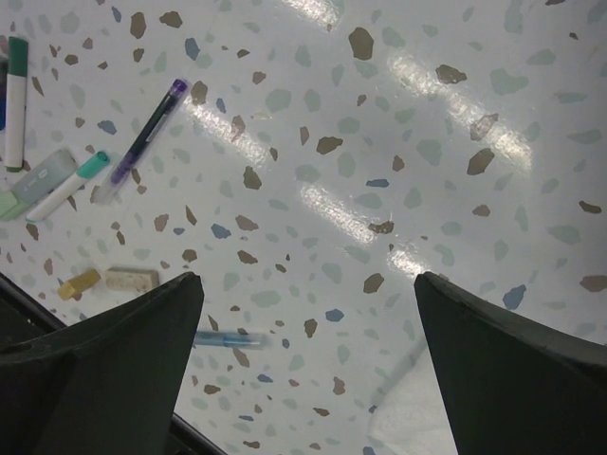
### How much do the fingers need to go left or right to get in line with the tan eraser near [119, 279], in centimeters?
left 18.4

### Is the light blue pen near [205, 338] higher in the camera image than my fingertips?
no

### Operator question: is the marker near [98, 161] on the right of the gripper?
no

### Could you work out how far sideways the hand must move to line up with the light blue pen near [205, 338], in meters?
left 0.099

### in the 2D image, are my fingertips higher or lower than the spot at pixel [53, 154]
lower

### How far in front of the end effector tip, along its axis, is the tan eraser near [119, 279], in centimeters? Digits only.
11.2

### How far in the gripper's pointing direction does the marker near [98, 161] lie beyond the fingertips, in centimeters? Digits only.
17.6

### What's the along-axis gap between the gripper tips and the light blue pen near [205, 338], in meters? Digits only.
0.067

